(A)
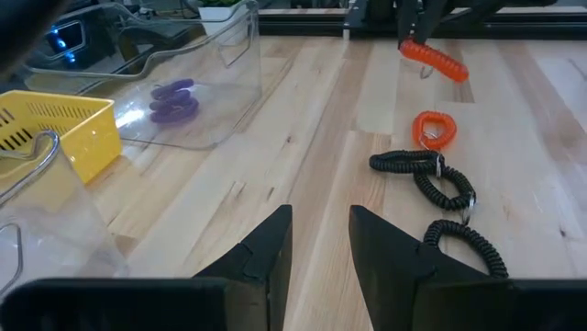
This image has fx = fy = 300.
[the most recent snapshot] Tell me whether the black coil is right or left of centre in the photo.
Right.

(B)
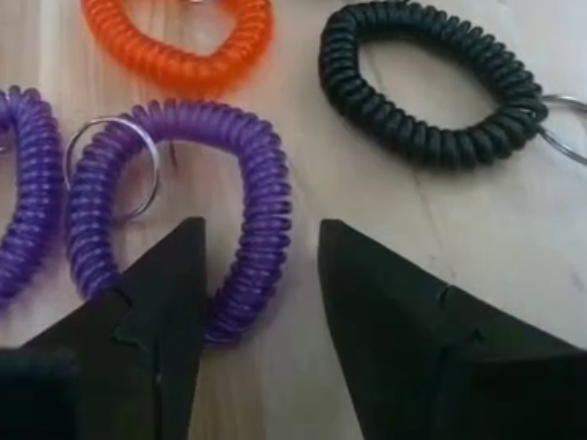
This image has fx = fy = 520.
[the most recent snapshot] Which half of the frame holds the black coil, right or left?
Right.

